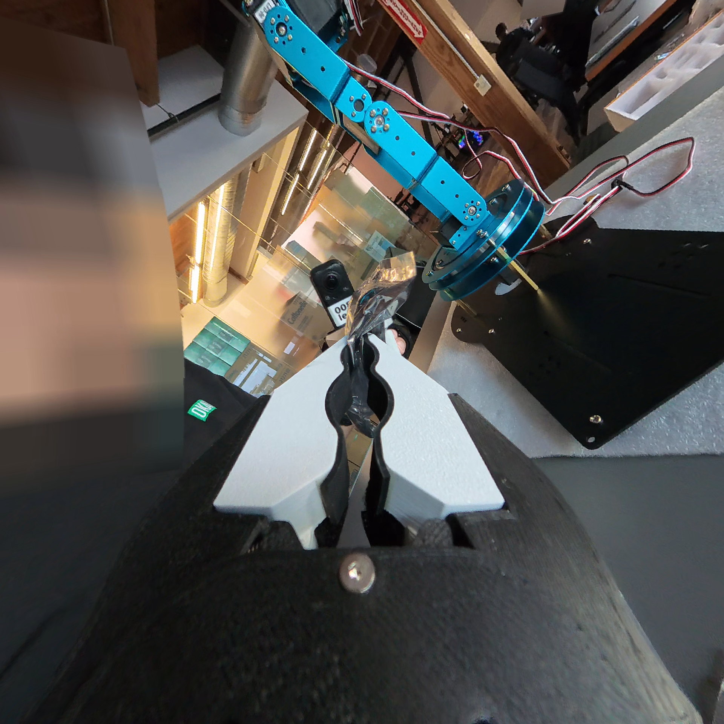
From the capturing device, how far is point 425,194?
305 mm

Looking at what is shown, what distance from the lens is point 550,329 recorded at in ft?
0.747

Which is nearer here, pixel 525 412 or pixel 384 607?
pixel 384 607

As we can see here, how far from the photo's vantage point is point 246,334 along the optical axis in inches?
97.32

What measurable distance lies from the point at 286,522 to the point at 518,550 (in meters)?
0.045

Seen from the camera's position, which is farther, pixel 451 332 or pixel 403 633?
pixel 451 332

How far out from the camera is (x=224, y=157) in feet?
9.084

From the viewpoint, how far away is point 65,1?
1904mm

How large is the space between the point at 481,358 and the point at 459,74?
134.43 inches

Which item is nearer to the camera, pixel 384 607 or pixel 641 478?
pixel 384 607

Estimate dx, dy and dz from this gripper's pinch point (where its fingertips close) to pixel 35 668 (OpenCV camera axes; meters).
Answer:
(-0.226, 0.226, 0.058)

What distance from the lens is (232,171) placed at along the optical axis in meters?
2.828

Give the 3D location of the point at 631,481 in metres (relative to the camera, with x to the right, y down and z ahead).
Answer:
(0.125, 0.055, 0.141)

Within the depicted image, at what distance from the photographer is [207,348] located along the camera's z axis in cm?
228.8

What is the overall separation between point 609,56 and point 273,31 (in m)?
2.130

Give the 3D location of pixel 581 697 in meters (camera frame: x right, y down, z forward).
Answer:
(0.028, 0.042, 0.038)

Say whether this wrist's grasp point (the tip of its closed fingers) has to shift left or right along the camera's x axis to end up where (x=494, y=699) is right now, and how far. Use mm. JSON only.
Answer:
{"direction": "right", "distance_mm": 18}

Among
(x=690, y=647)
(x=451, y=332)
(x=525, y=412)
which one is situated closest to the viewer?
(x=690, y=647)

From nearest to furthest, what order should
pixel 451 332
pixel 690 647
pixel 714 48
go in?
pixel 690 647 < pixel 451 332 < pixel 714 48

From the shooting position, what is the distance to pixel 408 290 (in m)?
0.118

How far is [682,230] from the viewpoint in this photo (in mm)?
187

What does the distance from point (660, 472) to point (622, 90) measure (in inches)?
71.36

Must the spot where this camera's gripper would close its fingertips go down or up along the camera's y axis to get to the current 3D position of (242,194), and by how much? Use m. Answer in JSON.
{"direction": "up", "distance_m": 2.071}

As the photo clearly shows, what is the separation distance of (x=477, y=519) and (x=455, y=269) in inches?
9.45

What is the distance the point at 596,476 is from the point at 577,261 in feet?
0.590

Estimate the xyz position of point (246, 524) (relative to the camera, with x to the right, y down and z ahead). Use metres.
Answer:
(-0.023, 0.033, 0.061)

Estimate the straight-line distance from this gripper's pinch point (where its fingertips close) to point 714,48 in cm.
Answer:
133.5
